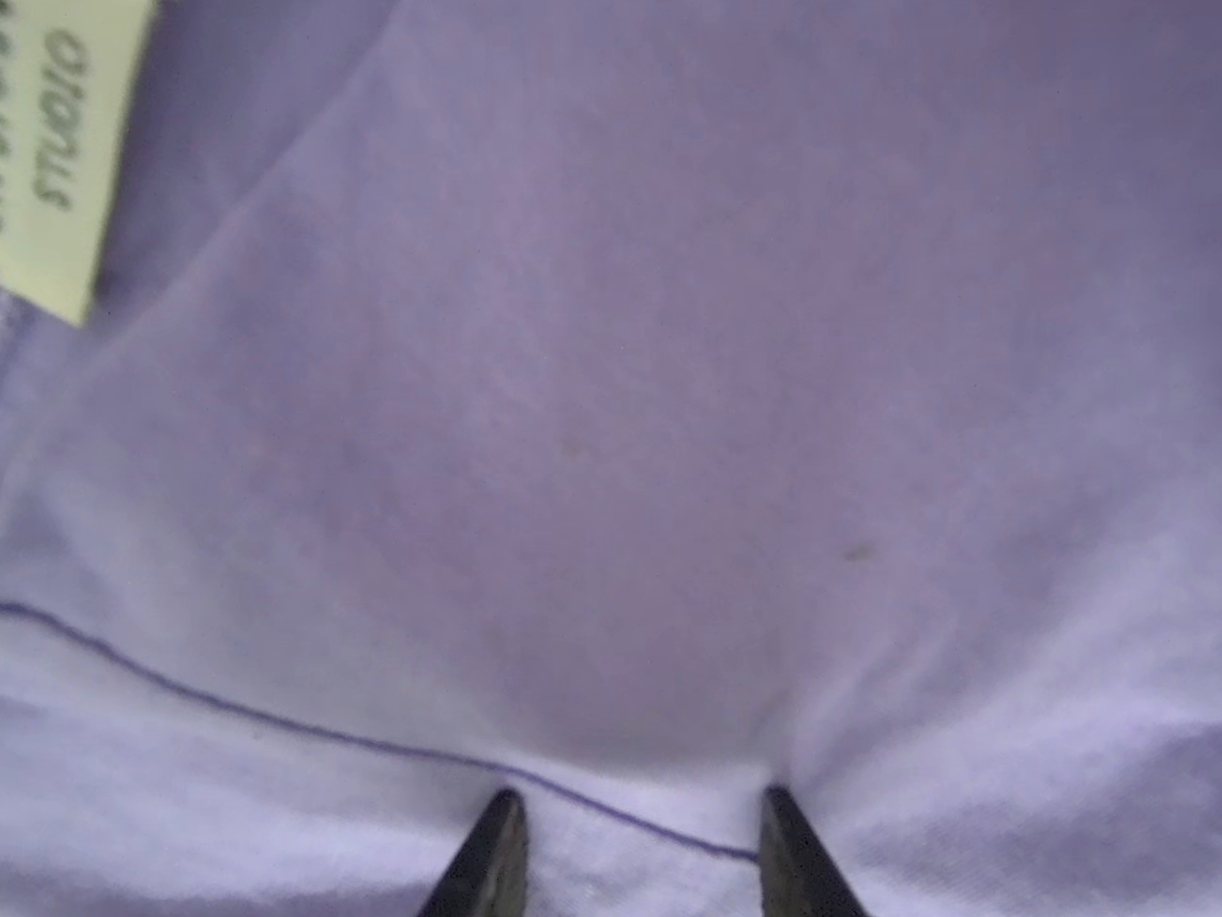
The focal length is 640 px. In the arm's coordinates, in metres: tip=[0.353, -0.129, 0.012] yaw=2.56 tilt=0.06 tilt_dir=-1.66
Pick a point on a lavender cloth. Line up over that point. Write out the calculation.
Lavender cloth: pixel (825, 344)
Spot straight below the gripper: (636, 817)
Offset right in the image ~ 0.019 m
Offset up in the image ~ 0.069 m
Image right, in the arm's axes = (cos(yaw), sin(yaw)) = (cos(2.56), sin(2.56)) = (-0.836, 0.549)
Image up, in the arm's axes = (-sin(yaw), cos(yaw)) = (-0.549, -0.836)
Move = offset right * image right + offset up * image up = 0.019 * (-0.836, 0.549) + 0.069 * (-0.549, -0.836) = (-0.054, -0.047) m
Goal = tip + move = (0.353, -0.129) + (-0.054, -0.047) = (0.299, -0.176) m
Length of the move = sqrt((-0.054)**2 + (-0.047)**2) = 0.072 m
Already lined up (within 0.02 m)? 0.072 >= 0.02, so no
